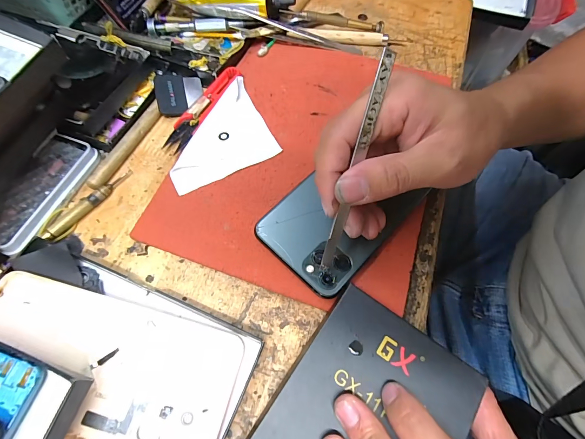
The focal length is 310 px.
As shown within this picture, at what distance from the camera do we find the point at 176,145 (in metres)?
0.26

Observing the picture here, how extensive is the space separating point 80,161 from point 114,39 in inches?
4.90

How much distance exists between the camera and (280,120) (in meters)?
0.28

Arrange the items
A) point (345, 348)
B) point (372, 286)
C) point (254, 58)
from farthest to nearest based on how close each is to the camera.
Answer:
point (254, 58), point (372, 286), point (345, 348)

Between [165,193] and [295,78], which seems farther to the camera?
[295,78]

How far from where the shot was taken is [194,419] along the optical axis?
176 millimetres

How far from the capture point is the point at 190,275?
0.22 m

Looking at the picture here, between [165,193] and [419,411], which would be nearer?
[419,411]

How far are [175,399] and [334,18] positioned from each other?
352 mm

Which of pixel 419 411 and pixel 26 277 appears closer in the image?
pixel 419 411

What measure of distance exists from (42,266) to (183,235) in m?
0.09

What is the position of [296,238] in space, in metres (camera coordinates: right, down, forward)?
(0.003, 0.013, 0.217)

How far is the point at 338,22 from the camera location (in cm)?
31.4

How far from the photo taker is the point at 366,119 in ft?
0.53

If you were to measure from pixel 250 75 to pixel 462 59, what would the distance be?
0.22 m

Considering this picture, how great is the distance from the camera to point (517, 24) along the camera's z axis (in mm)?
374

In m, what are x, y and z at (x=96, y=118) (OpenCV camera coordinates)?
(-0.166, -0.086, 0.262)

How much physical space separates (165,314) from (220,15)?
0.927 ft

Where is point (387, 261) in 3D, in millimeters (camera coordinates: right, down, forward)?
(68, 30, 219)

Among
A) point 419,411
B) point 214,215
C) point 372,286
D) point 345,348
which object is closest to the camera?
point 419,411

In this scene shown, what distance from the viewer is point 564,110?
0.749ft

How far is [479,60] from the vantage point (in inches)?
18.64

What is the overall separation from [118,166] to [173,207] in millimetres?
62
